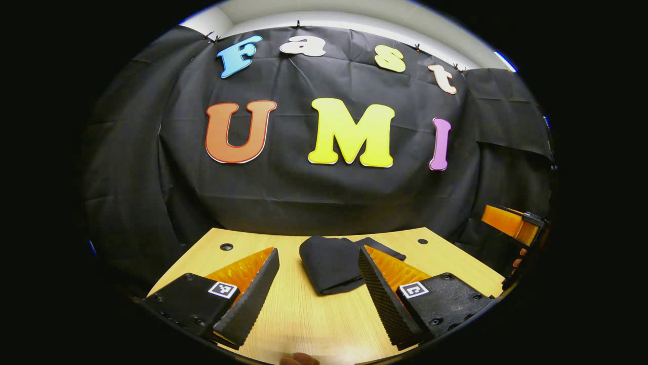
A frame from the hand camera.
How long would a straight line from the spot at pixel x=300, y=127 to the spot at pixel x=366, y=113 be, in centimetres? about 27.1 cm
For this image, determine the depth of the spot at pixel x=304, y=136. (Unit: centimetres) about 57.3 cm
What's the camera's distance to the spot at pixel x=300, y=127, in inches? about 22.1 in
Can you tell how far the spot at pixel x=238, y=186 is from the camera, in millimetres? about 596 mm
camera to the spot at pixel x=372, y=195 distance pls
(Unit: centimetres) about 67.2 cm
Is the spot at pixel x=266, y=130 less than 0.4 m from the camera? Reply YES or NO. NO
